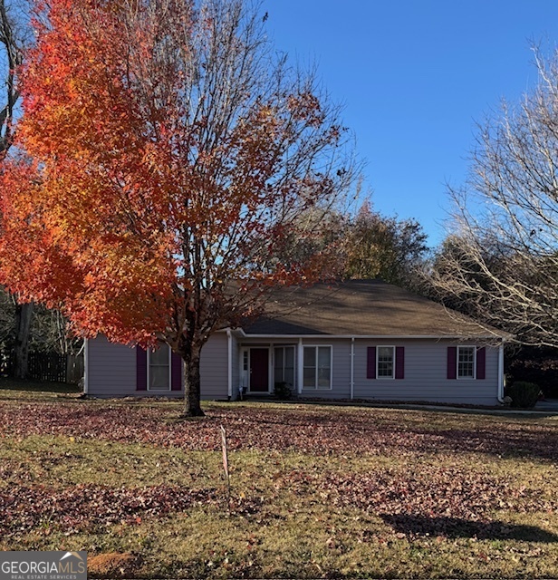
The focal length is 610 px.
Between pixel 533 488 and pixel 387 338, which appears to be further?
pixel 387 338

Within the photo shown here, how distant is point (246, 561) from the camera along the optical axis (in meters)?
5.30

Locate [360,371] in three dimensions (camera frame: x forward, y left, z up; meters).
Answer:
(23.17, -3.14, -3.10)

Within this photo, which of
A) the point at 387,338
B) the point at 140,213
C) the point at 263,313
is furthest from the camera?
the point at 387,338

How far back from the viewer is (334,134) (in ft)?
44.1

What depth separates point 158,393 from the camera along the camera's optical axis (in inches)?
840

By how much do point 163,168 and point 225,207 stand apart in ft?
4.89

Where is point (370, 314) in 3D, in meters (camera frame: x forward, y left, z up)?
(24.91, -3.78, -1.03)

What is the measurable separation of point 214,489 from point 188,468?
1.35 meters

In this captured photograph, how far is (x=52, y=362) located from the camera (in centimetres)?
3025

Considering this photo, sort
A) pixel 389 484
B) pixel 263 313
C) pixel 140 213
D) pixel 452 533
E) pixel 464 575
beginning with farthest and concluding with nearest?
1. pixel 263 313
2. pixel 140 213
3. pixel 389 484
4. pixel 452 533
5. pixel 464 575

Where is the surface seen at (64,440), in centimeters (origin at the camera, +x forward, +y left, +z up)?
(1102, 390, -275)

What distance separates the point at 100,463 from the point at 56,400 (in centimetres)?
1091

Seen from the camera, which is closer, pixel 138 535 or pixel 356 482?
pixel 138 535

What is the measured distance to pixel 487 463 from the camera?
10.4 m

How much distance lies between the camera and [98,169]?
11.4 m

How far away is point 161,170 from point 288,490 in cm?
637

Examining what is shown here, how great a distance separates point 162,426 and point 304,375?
35.4 ft

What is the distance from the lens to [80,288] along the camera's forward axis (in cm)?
1223

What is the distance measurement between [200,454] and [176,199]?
190 inches

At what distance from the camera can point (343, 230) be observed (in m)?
15.4

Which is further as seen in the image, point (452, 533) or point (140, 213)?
point (140, 213)

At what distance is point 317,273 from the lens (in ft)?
44.5
